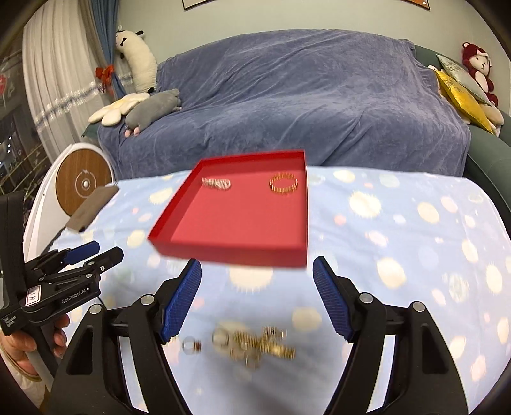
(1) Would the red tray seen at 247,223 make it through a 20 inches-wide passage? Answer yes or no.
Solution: yes
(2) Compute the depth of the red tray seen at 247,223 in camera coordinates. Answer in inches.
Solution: 13.0 inches
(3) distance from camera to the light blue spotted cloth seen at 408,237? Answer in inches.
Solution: 9.5 inches
